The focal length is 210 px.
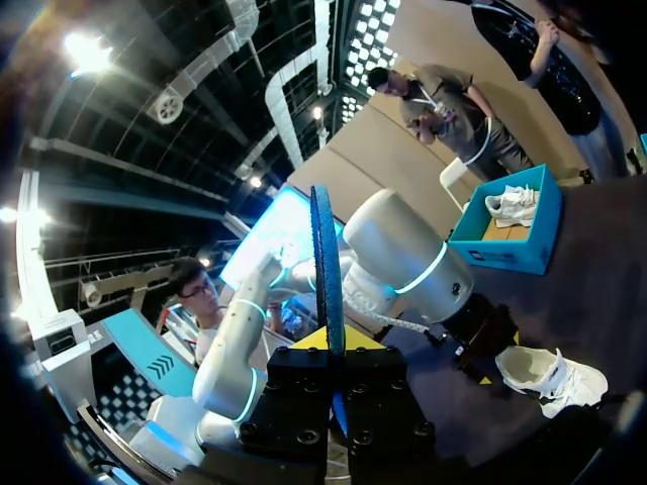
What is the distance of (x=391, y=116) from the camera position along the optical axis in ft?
7.098

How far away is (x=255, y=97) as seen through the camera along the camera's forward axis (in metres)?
3.814

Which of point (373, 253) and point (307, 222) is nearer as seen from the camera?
point (373, 253)

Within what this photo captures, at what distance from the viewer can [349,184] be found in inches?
82.49

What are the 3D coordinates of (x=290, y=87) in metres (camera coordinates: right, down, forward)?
(-1.212, -4.123, 4.208)

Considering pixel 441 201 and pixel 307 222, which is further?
pixel 441 201

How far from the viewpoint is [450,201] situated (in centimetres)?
227.6

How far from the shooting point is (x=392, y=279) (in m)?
0.271

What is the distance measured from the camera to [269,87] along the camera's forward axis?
3696 millimetres

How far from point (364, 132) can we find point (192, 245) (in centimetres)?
635.0

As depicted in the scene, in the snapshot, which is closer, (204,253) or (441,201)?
(441,201)

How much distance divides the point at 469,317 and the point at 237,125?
225.51 inches

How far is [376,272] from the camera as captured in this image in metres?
0.278

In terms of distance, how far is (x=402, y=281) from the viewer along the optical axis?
265 millimetres

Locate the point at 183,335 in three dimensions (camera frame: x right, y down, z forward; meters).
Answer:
(-1.114, 0.632, 1.141)

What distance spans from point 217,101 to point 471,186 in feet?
16.228

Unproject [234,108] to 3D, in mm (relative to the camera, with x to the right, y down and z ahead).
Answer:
(-2383, -3207, 3676)

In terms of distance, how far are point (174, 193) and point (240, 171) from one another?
2.077 m

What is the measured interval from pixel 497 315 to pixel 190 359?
9.358ft

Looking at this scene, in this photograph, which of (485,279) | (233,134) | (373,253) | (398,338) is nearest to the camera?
(373,253)

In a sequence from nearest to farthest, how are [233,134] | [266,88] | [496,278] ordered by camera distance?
[496,278], [266,88], [233,134]

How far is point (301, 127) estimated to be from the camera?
18.960 feet

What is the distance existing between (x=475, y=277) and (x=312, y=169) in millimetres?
1804
